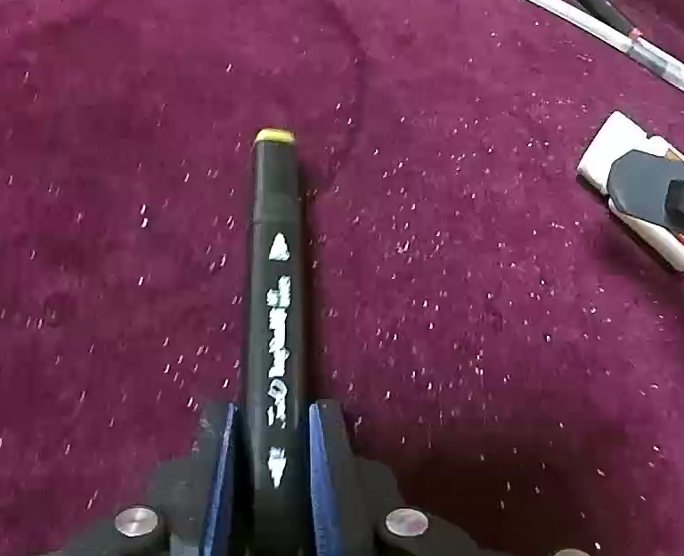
black marker pixel: 274,314
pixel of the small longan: No small longan in this image.
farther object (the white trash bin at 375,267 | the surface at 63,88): No white trash bin in view.
the surface at 611,553 camera range: 12.3 cm.
